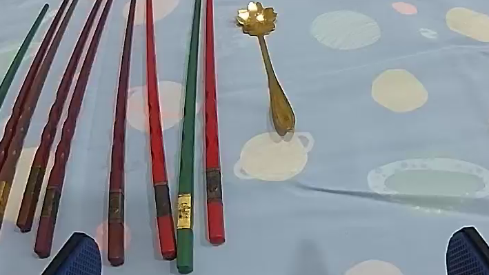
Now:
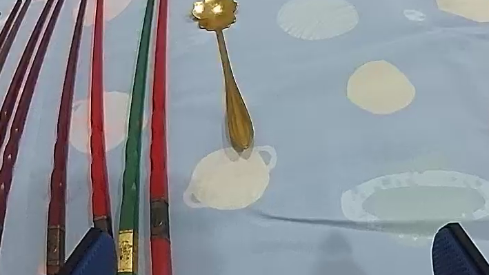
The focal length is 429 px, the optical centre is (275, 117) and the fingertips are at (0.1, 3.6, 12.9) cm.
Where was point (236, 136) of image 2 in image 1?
[279, 123]
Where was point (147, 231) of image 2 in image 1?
[203, 196]
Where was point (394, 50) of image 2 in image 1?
[412, 61]
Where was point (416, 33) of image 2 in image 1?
[430, 48]
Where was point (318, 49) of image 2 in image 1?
[347, 57]
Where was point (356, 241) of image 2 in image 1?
[380, 210]
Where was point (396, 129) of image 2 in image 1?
[412, 124]
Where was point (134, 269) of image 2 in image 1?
[191, 226]
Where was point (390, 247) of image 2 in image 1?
[408, 216]
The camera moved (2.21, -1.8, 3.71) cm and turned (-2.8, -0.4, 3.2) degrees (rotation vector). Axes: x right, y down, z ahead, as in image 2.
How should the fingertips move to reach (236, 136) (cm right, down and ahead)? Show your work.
In image 1: (279, 123)
Lens distortion: small
With the camera's turn undone = (279, 123) rotated by (2.8, 0.4, -3.2) degrees = (282, 102)
Disparity in x = 282 - 236 = 46 px
Pixels from centre = 282 - 275 = 7 px
Depth = (focal length × move right - pixels from centre × move ahead) / disparity = (429 × 2.21 - 7 × 3.71) / 46 = (948.09 - 25.97) / 46 = 922.12 / 46 = 20.0 cm
Right of the camera = (x - centre x) × depth / focal length = (236 - 275) × 20.0 / 429 = -1.8 cm
Down from the camera = (y - centre y) × depth / focal length = (136 - 117) × 20.0 / 429 = 0.9 cm
From the fingertips = (right, down, depth) - fingertips = (-1.8, 0.9, 20.0) - (0.1, 3.6, 12.9) = (-1.9, -2.7, 7.1) cm
Is that point where the fingertips would close? no
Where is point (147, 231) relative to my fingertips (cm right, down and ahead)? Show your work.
In image 1: (203, 196)
Lens distortion: small
With the camera's turn undone = (203, 196) rotated by (2.8, 0.4, -3.2) degrees = (211, 178)
Disparity in x = 211 - 147 = 64 px
Pixels from centre = 211 - 275 = -64 px
Depth = (focal length × move right - pixels from centre × move ahead) / disparity = (429 × 2.21 - (-64) × 3.71) / 64 = (948.09 - (-237.44)) / 64 = 1185.53 / 64 = 18.5 cm
Right of the camera ≈ -5.8 cm
Down from the camera ≈ 5.2 cm
From the fingertips = (right, down, depth) - fingertips = (-5.8, 5.2, 18.5) - (0.1, 3.6, 12.9) = (-5.9, 1.6, 5.6) cm
Is that point where the fingertips would close? no
